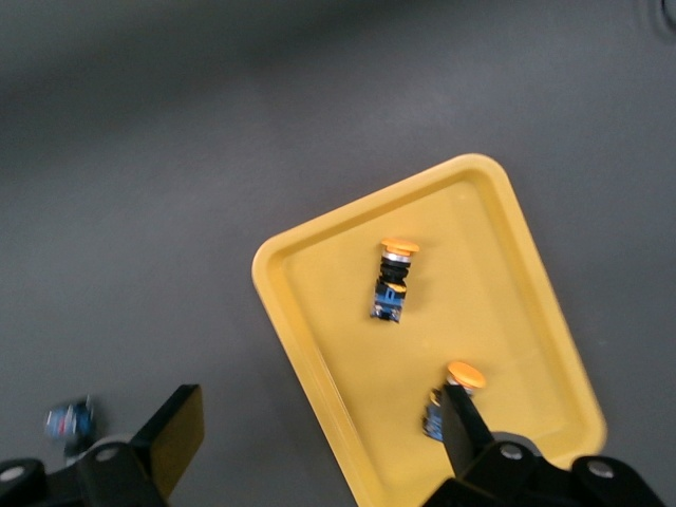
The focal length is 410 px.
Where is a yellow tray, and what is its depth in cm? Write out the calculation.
Location: (482, 306)
Endpoints: (309, 399), (553, 293)
Apparent size = √((553 − 309)² + (399 − 293)²) = 266 px
True size ≈ 26.6 cm
Depth = focal length × true size ÷ apparent size = 410 × 26.6 ÷ 266 = 41.0 cm
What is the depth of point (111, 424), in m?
0.477
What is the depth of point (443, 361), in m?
0.437
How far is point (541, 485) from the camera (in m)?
0.097
